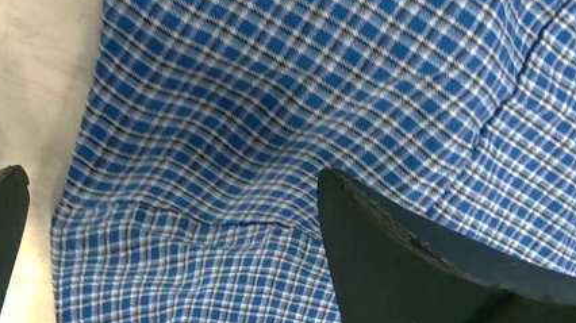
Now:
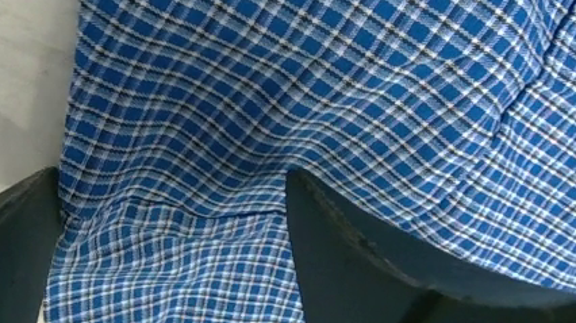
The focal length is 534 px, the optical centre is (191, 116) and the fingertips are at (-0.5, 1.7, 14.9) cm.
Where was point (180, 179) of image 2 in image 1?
[186, 188]
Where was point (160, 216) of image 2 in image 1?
[166, 222]
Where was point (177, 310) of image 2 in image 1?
[183, 319]
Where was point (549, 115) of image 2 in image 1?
[526, 131]
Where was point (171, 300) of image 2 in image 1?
[176, 309]
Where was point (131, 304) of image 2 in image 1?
[139, 311]
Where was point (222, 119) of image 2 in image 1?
[225, 132]
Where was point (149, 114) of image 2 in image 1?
[157, 129]
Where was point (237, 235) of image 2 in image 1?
[238, 245]
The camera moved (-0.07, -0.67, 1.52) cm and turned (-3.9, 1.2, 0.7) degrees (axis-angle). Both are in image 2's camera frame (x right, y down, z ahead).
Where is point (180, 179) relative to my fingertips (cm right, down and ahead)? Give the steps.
In image 1: (186, 188)
Lens distortion: small
With the camera's turn undone = (186, 188) rotated by (3.9, -1.2, -0.7) degrees = (176, 151)
Parallax in y = 151 - 179 = -28 px
Pixels from centre = 151 - 116 = 35 px
Depth = (focal length * move down - pixels from centre * move ahead) / parallax = (534 * (-0.67) - 35 * 1.52) / (-28) = (-357.78 - 53.2) / (-28) = -410.98 / (-28) = 14.7 cm
Right of the camera = (x - centre x) * depth / focal length = (180 - 191) * 14.7 / 534 = -0.3 cm
Down from the camera = (y - centre y) * depth / focal length = (179 - 116) * 14.7 / 534 = 1.7 cm
Offset = (right, down, depth) - fingertips = (-0.3, 1.7, 14.7) - (-0.5, 1.7, 14.9) = (0.2, 0.0, -0.2) cm
Between the fingers? yes
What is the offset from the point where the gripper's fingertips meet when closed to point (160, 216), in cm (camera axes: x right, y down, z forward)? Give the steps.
In image 1: (166, 222)
Lens distortion: small
With the camera's turn undone = (166, 222) rotated by (3.9, -1.2, -0.7) degrees = (156, 185)
Parallax in y = 185 - 216 = -31 px
Pixels from centre = 185 - 116 = 69 px
Depth = (focal length * move down - pixels from centre * move ahead) / parallax = (534 * (-0.67) - 69 * 1.52) / (-31) = (-357.78 - 104.88) / (-31) = -462.66 / (-31) = 14.9 cm
Right of the camera = (x - centre x) * depth / focal length = (160 - 191) * 14.9 / 534 = -0.9 cm
Down from the camera = (y - centre y) * depth / focal length = (216 - 116) * 14.9 / 534 = 2.8 cm
Offset = (right, down, depth) - fingertips = (-0.9, 2.8, 14.9) - (-0.5, 1.7, 14.9) = (-0.4, 1.1, 0.0) cm
Between the fingers? yes
